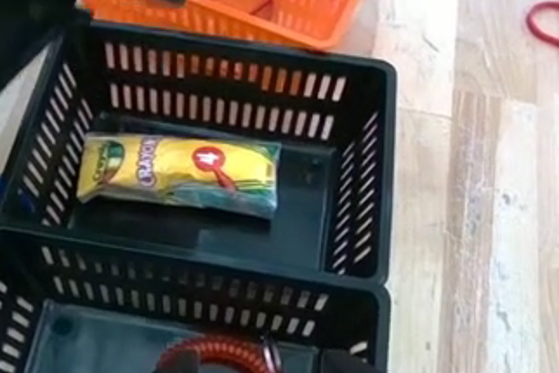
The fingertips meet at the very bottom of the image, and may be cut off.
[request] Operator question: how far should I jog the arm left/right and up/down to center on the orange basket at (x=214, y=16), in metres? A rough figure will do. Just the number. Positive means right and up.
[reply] -0.01, 0.08
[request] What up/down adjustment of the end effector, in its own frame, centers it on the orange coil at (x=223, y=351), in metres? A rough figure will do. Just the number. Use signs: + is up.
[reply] -0.06
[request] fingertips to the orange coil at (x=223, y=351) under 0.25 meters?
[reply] Yes
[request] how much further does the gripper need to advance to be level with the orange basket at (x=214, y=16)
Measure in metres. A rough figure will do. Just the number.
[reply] 0.19
